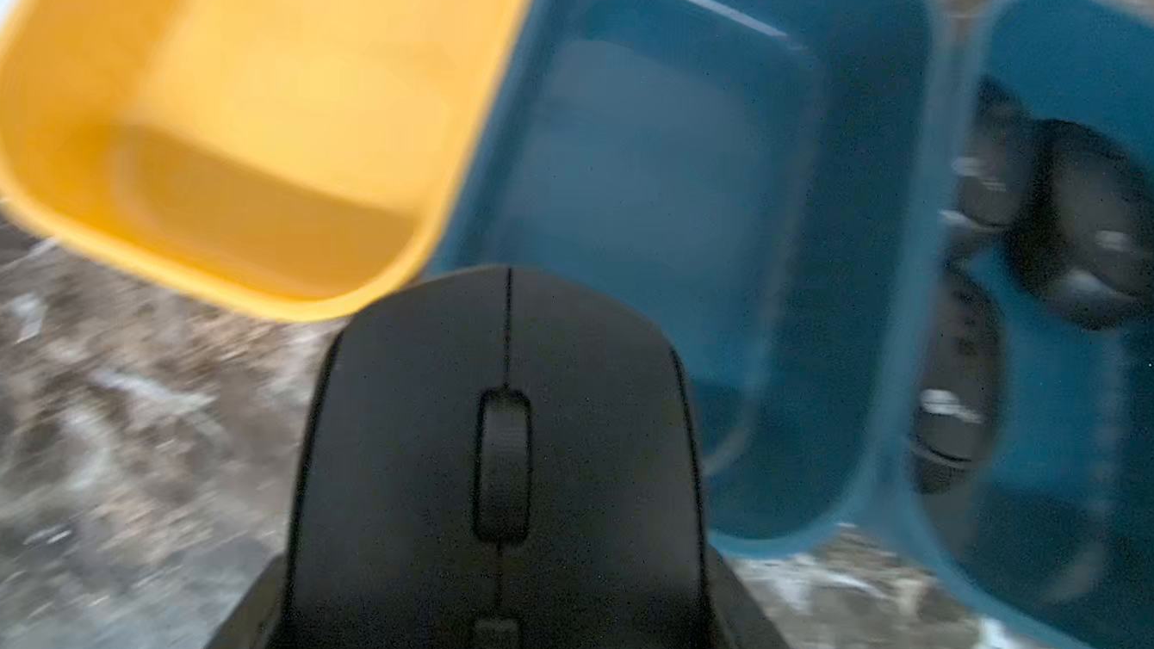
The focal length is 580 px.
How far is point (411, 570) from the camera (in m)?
0.07
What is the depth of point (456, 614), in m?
0.07
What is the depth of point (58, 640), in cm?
21.8
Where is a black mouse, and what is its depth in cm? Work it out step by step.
Pixel: (499, 604)
Edges: (292, 519), (702, 518)
Size in the image = √((702 − 292)² + (519 − 518)²) = 410 px
Actual size ≈ 5.2 cm
Distance = focal length × actual size ÷ size in the image = 580 × 5.2 ÷ 410 = 7.4 cm
